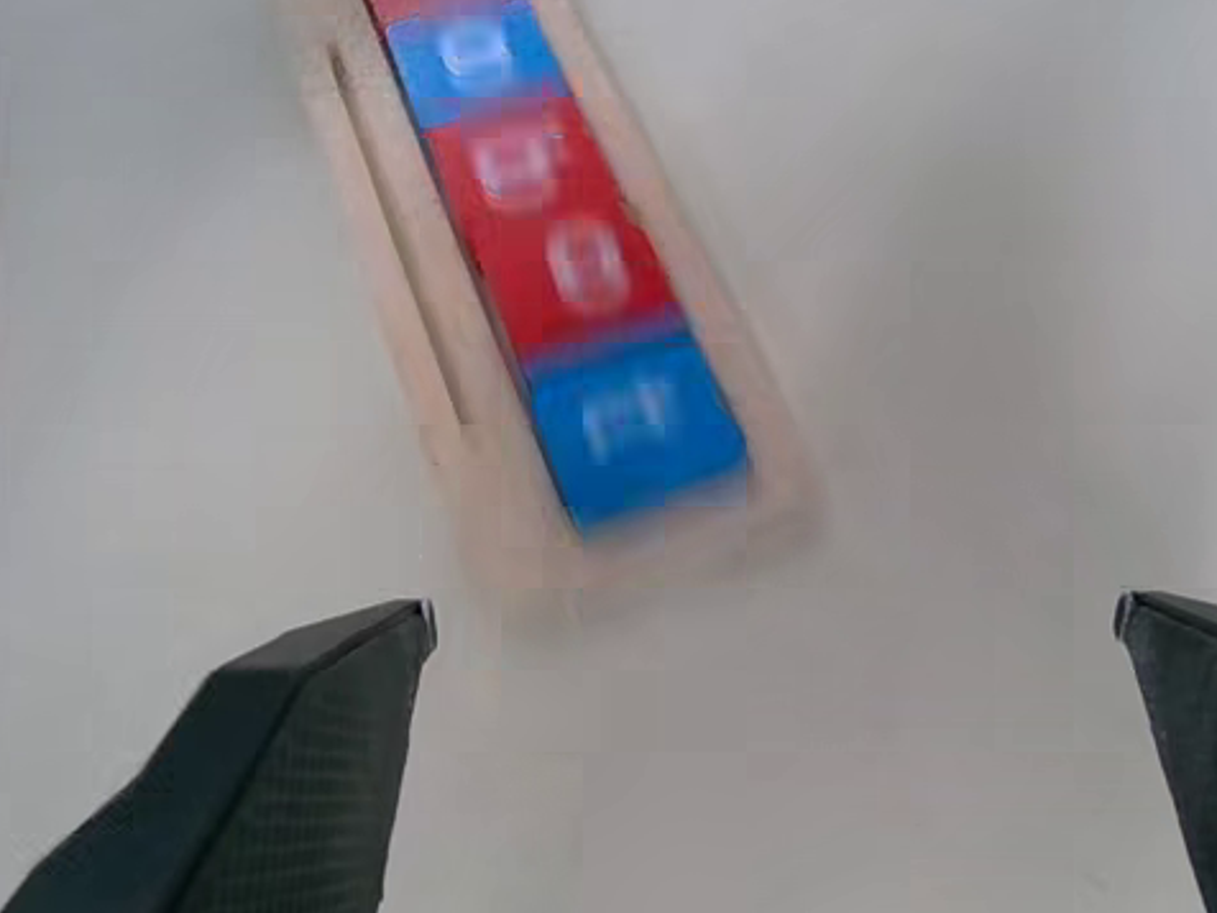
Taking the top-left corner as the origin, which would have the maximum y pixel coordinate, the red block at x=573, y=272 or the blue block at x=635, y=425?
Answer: the blue block
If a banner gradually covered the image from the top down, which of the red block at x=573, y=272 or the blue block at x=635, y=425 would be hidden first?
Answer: the red block
